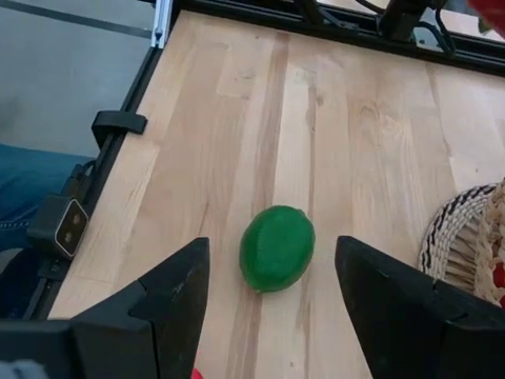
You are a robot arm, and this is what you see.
left or right of the jaws: the bumpy green lime at pixel (277,247) -> right
Ignoring left-right and up-down, how far ahead of the fingers along the gripper's axis is the bumpy green lime at pixel (277,247) (centimetres)? No need to be exact. -> 17 cm
